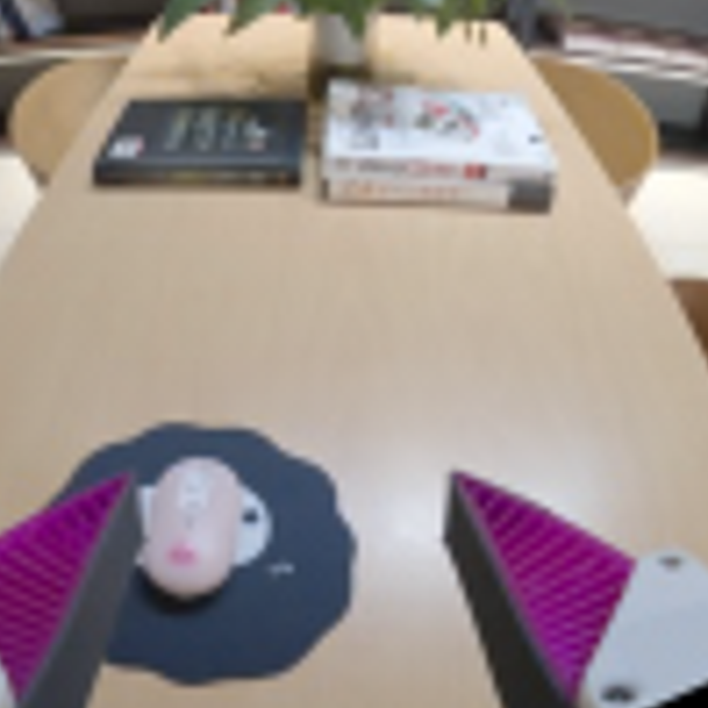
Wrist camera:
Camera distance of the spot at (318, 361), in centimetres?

52.1 centimetres

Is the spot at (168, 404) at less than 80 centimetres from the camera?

yes

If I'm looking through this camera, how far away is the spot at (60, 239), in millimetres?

601 millimetres

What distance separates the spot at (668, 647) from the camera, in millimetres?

82 millimetres

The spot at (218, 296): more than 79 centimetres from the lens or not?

no

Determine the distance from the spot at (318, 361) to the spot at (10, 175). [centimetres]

207.9 centimetres

